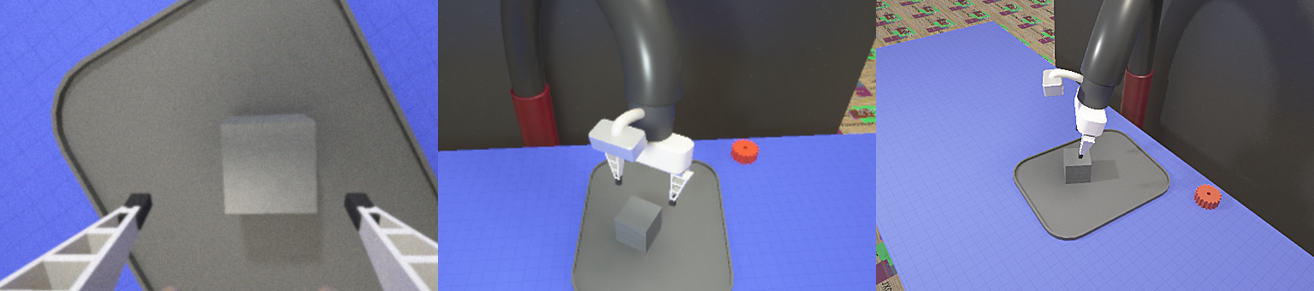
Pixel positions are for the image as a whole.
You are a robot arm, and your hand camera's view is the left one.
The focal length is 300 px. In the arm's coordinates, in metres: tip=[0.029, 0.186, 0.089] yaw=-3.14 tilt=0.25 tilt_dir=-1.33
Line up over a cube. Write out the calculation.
Cube: pixel (269, 164)
Where the gripper would land: (252, 169)
Gap right in the image ~ 0.010 m
Gap up in the image ~ 0.004 m
Image right, in the arm's axes = (cos(yaw), sin(yaw)) = (cos(-3.14), sin(-3.14)) = (-1.000, -0.002)
Image up, in the arm's axes = (-sin(yaw), cos(yaw)) = (0.002, -1.000)
Move = gap right * image right + gap up * image up = 0.010 * (-1.000, -0.002) + 0.004 * (0.002, -1.000) = (-0.010, -0.004) m
Goal = tip + move = (0.029, 0.186) + (-0.010, -0.004) = (0.019, 0.182) m
Length of the move = sqrt((-0.010)**2 + (-0.004)**2) = 0.011 m
Already lined up (within 0.02 m)? 0.011 < 0.02, so yes
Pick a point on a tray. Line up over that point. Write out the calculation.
Tray: pixel (247, 67)
Where the gripper would land: (252, 169)
Gap right in the image ~ -0.006 m
Gap up in the image ~ 0.065 m
Image right, in the arm's axes = (cos(yaw), sin(yaw)) = (cos(-3.14), sin(-3.14)) = (-1.000, -0.002)
Image up, in the arm's axes = (-sin(yaw), cos(yaw)) = (0.002, -1.000)
Move = gap right * image right + gap up * image up = -0.006 * (-1.000, -0.002) + 0.065 * (0.002, -1.000) = (0.006, -0.065) m
Goal = tip + move = (0.029, 0.186) + (0.006, -0.065) = (0.035, 0.121) m
Length of the move = sqrt(0.006**2 + (-0.065)**2) = 0.065 m
Already lined up (within 0.02 m)? 0.065 >= 0.02, so no
